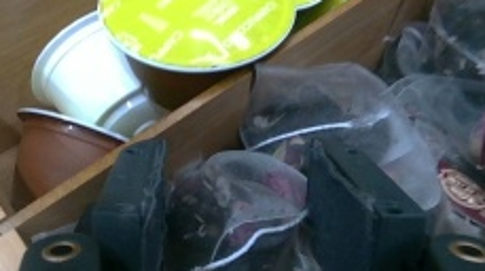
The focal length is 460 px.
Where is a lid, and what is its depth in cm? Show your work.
Location: (198, 11)
Endpoints: (98, 9), (293, 9)
Size in pixels = 293 - 98 = 195 px
Physical size ≈ 5.2 cm
Distance = focal length · physical size / size in pixels = 460 · 5.2 / 195 = 12.3 cm
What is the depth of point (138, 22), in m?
0.117
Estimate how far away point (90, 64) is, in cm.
14.4
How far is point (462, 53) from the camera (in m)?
0.135
